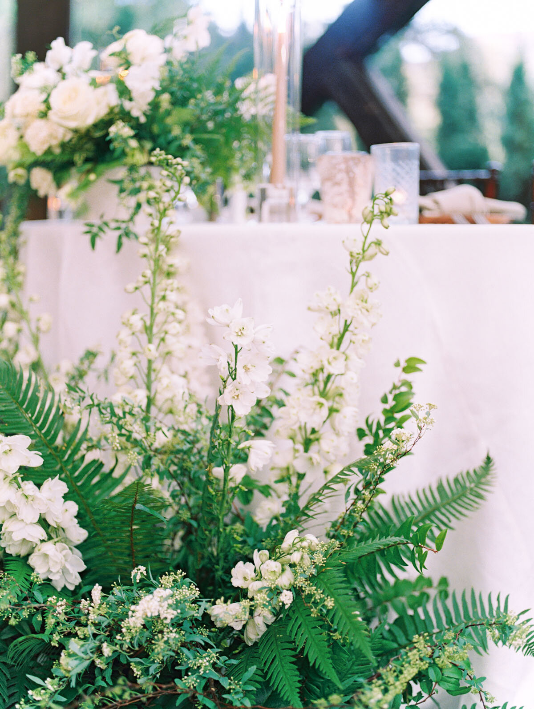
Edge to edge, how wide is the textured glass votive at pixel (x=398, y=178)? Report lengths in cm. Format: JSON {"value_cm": 5.6}
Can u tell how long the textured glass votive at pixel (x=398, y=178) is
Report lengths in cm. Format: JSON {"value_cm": 10.3}
